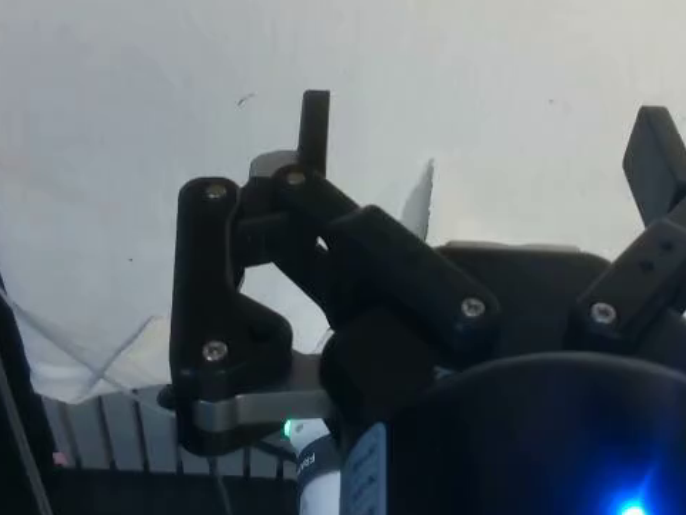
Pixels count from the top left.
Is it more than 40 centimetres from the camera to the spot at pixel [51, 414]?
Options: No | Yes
Yes

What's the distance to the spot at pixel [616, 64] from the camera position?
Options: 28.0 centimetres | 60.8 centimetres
60.8 centimetres

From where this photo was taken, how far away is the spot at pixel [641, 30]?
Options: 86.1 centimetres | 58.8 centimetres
58.8 centimetres

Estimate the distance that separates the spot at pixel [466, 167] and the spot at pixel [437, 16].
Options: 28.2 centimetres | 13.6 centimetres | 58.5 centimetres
13.6 centimetres

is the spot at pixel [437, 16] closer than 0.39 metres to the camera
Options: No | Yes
No

